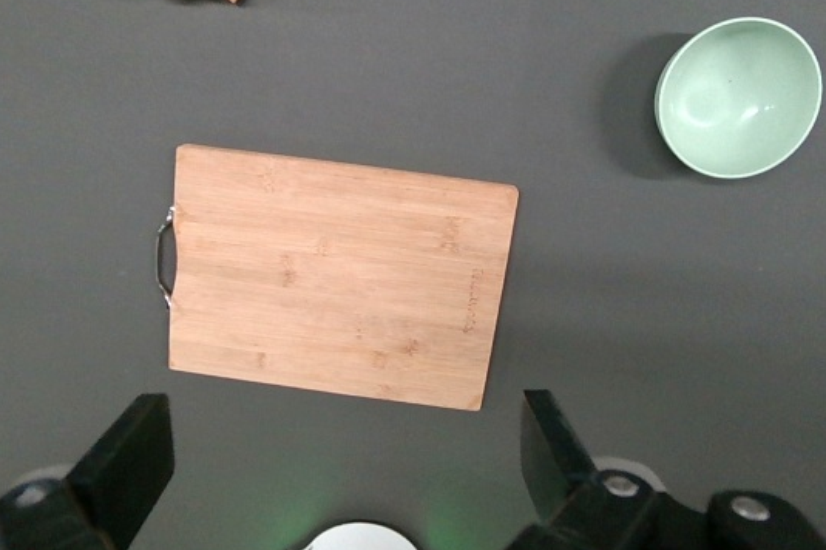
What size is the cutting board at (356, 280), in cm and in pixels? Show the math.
Actual size ~ 32.3 cm
Edge pixels: (178, 257), (500, 299)
Size in the image = sqrt((500 - 178)**2 + (299 - 257)**2) = 325 px
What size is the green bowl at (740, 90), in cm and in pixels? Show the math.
Actual size ~ 13.2 cm
Edge pixels: (686, 43), (793, 150)
Size in the image = sqrt((793 - 686)**2 + (150 - 43)**2) = 151 px
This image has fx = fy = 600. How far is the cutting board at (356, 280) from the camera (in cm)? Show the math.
Depth = focal length * actual size / size in the image = 600 * 32.3 / 325 = 59.6 cm
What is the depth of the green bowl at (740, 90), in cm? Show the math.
Depth = focal length * actual size / size in the image = 600 * 13.2 / 151 = 52.5 cm
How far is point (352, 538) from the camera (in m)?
0.654
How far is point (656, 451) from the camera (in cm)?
63.6
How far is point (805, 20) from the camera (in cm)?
53.6
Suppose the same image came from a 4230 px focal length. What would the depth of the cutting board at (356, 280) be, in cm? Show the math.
Depth = focal length * actual size / size in the image = 4230 * 32.3 / 325 = 420.4 cm
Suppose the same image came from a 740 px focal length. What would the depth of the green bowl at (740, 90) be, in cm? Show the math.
Depth = focal length * actual size / size in the image = 740 * 13.2 / 151 = 64.7 cm
